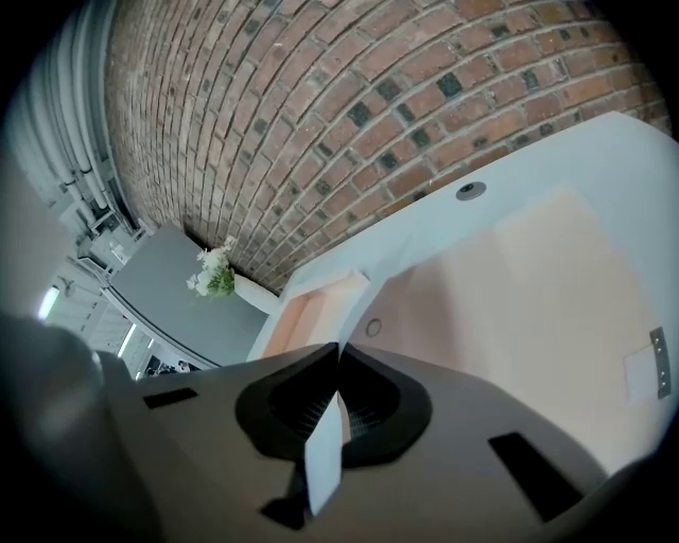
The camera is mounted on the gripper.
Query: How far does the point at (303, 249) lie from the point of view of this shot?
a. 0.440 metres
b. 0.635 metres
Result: b
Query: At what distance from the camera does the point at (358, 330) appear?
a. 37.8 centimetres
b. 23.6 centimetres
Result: b
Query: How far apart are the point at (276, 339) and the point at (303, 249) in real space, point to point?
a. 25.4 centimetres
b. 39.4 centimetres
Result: b
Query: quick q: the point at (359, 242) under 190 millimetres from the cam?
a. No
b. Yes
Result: a
